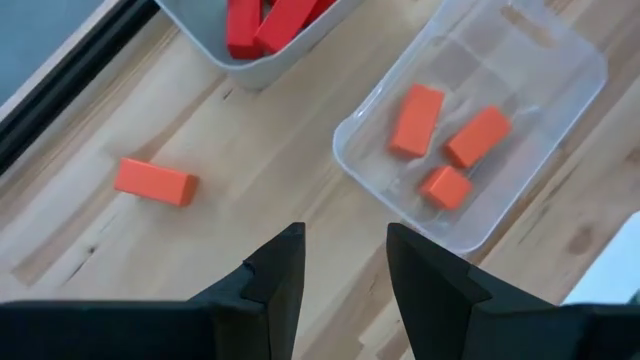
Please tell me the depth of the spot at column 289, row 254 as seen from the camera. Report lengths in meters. Approximately 0.080 meters.
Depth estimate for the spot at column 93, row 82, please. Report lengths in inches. Approximately 12.3 inches.
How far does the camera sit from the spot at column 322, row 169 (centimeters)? Approximately 31.7 centimeters.
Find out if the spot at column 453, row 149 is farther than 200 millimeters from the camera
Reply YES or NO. YES.
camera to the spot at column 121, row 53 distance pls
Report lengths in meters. Approximately 0.313 meters.
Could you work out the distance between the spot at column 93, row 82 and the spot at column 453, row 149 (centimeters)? Approximately 35.2 centimeters.
